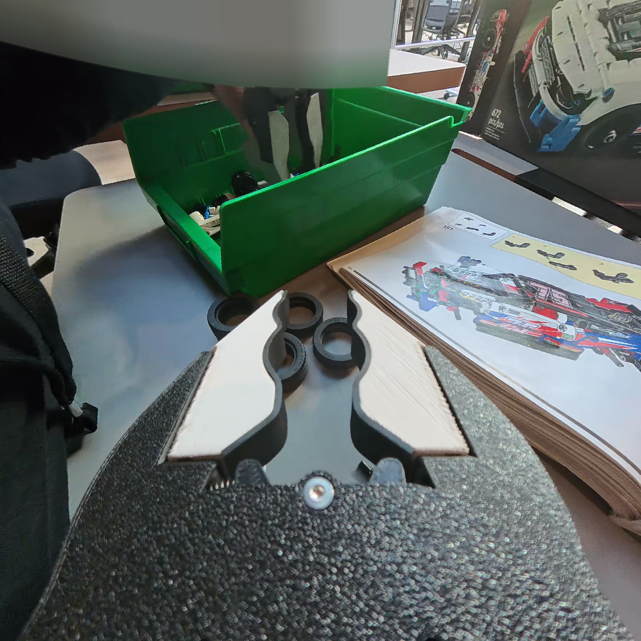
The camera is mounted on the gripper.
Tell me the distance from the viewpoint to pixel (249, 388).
About 0.079 metres.
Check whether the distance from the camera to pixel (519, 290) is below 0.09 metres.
Nope.
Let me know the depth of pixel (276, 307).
About 0.119 metres.
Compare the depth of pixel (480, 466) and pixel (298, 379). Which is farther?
Pixel (298, 379).
